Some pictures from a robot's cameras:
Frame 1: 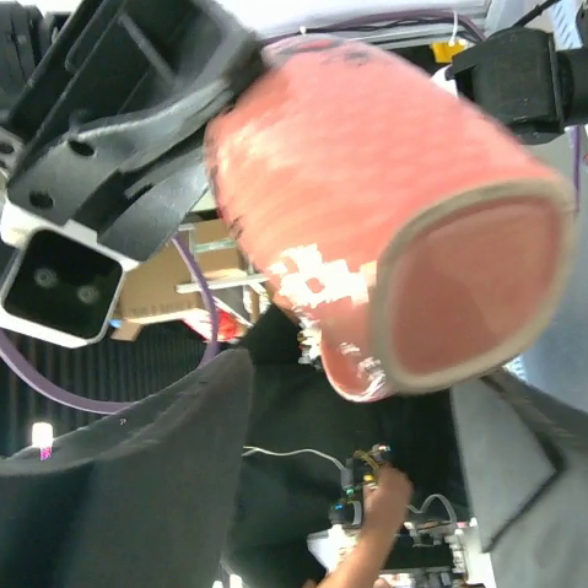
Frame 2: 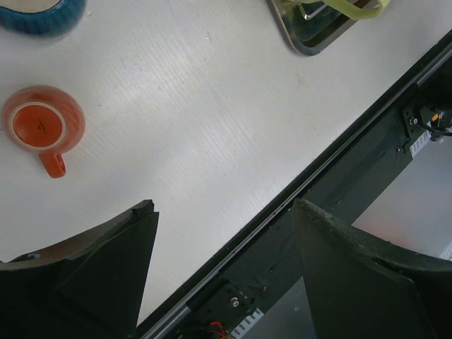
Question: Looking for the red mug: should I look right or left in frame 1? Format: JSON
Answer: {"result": "right"}

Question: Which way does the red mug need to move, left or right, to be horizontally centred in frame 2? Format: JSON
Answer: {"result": "right"}

